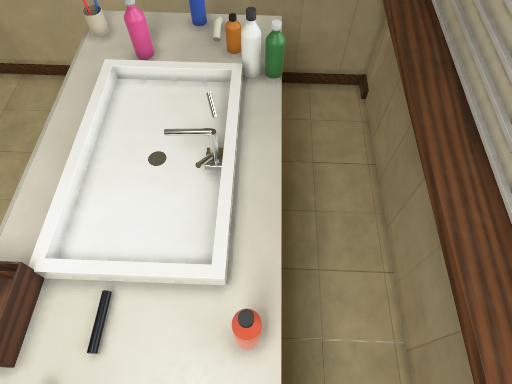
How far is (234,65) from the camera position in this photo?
1.244m

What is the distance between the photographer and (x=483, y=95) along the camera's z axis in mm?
1132

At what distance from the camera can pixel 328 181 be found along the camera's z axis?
2.078m

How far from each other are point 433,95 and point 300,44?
119.9cm

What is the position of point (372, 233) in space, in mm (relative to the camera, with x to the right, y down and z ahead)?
(618, 220, 1914)

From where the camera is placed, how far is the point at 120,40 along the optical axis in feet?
4.562

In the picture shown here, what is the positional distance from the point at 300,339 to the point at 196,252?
3.066 ft

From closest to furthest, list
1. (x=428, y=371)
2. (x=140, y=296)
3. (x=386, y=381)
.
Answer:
(x=140, y=296) < (x=428, y=371) < (x=386, y=381)

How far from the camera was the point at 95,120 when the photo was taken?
112.8cm

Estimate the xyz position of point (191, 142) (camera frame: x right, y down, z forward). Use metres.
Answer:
(-0.203, -0.156, 1.135)

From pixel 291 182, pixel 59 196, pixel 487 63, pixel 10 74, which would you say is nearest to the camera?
pixel 59 196

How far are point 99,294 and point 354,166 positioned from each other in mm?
1624

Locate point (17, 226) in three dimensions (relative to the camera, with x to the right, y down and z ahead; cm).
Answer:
(-65.3, 9.4, 98.8)

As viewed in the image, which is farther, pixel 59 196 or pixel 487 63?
pixel 487 63

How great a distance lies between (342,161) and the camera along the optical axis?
215.1cm

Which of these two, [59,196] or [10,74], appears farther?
[10,74]

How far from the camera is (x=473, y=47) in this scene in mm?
1164

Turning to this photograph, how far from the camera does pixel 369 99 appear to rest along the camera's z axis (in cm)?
232.3

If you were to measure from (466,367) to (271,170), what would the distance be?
89.2cm

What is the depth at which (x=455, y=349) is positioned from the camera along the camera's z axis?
48.27 inches

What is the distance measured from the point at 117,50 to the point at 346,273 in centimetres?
142.4

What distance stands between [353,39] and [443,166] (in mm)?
1391
